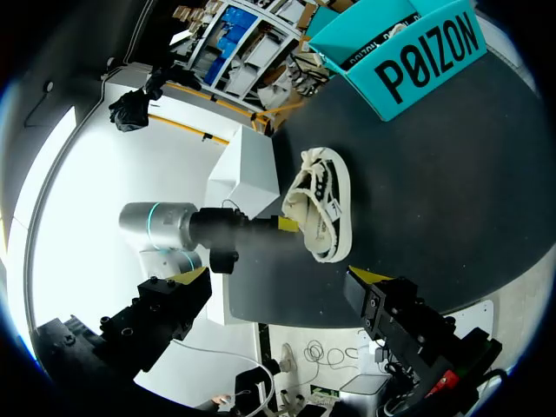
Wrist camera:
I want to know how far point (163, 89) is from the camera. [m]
about 1.576 meters
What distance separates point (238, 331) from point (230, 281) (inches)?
about 43.5 inches
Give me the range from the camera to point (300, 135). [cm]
about 56.7 centimeters
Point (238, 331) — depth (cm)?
about 141.2 centimeters
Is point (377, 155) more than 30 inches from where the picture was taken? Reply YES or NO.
NO
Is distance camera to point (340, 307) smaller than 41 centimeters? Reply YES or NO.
YES
